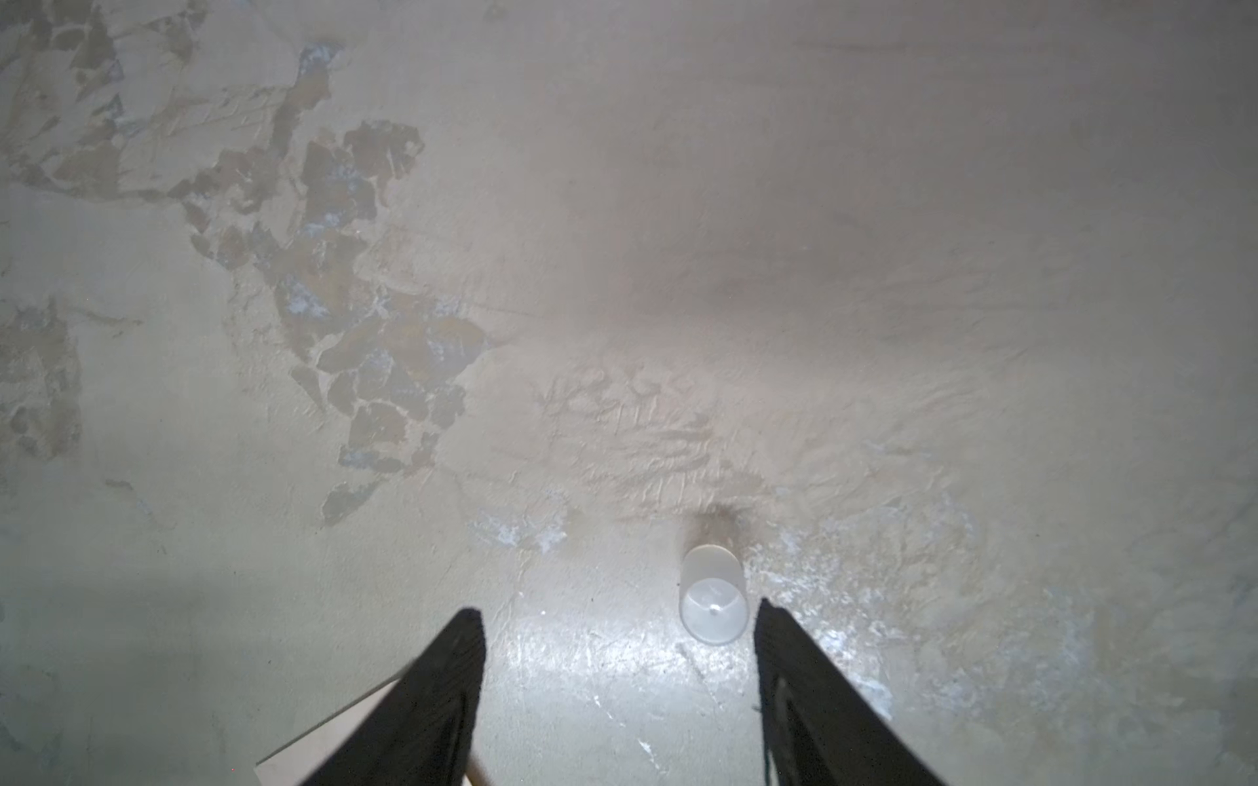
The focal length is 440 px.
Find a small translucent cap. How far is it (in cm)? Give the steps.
Position in the image: (711, 601)
Edges: (679, 598), (745, 591)
Size in pixels = sqrt((745 - 679)**2 + (598 - 591)**2) = 66 px
True size ~ 2.3 cm
Depth = focal length * true size / size in pixels = 440 * 2.3 / 66 = 15.3 cm
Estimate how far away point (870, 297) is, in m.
0.167
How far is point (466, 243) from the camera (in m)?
0.191
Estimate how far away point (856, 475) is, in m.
0.171
